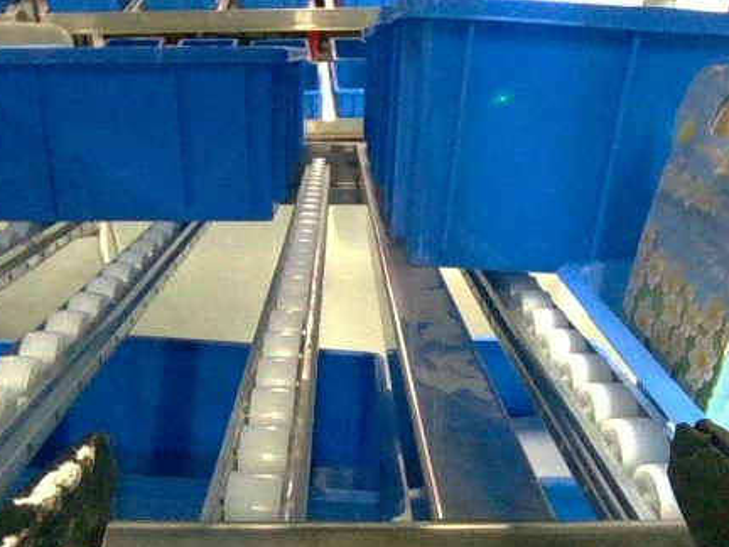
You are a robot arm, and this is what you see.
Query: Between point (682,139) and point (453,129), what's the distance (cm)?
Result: ~13.3 cm
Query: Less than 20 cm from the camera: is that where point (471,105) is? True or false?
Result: false
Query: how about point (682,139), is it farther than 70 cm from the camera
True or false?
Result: false
